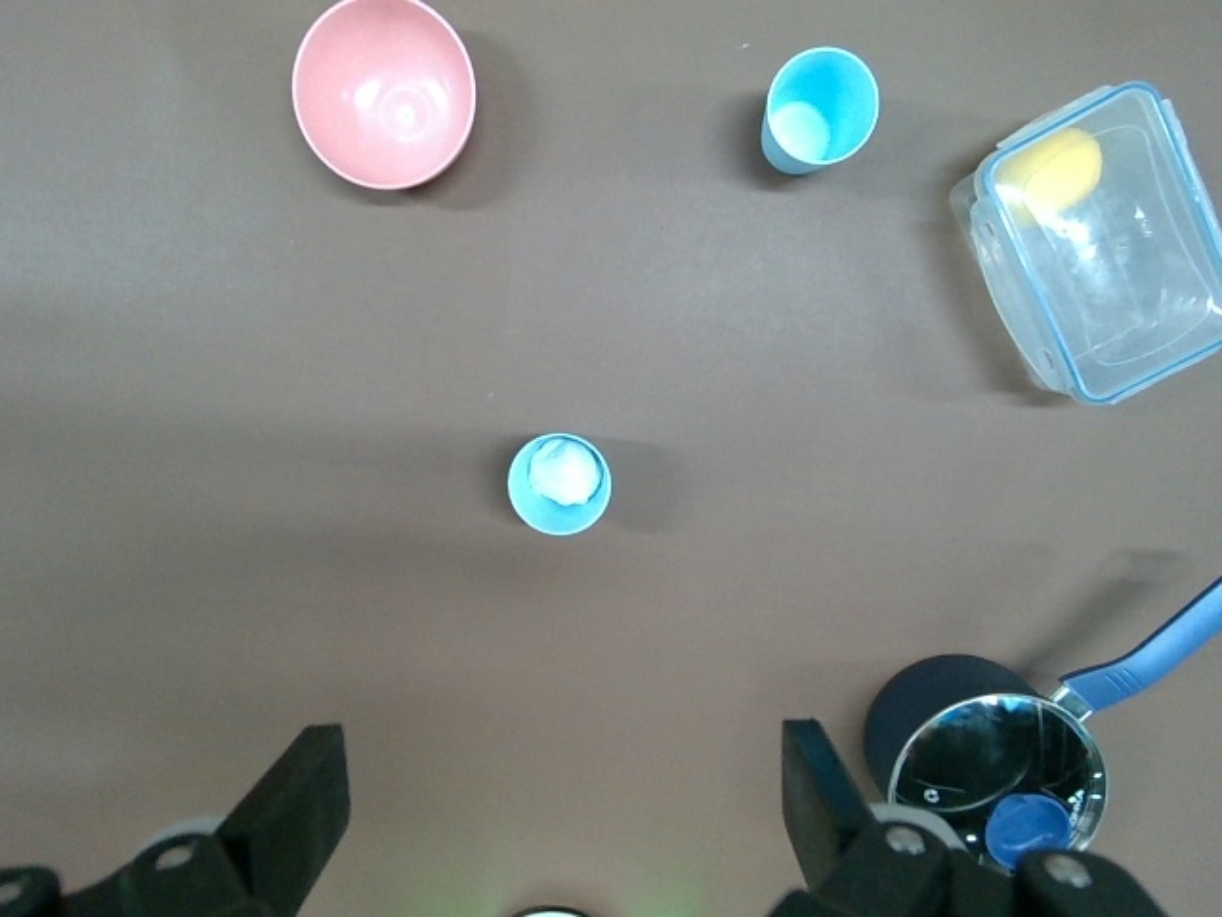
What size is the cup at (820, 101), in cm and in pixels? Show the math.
True size ≈ 8.8 cm
Edges: (820, 48), (820, 167)
Size in the image = 167 − 48 = 119 px
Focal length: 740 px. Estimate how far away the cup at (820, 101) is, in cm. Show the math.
Depth = focal length × true size ÷ size in the image = 740 × 8.8 ÷ 119 = 54.7 cm
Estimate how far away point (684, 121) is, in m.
0.578
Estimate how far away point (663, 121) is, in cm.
57.8
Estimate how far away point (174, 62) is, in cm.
57.7
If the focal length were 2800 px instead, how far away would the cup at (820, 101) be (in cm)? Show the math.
Depth = focal length × true size ÷ size in the image = 2800 × 8.8 ÷ 119 = 207.1 cm
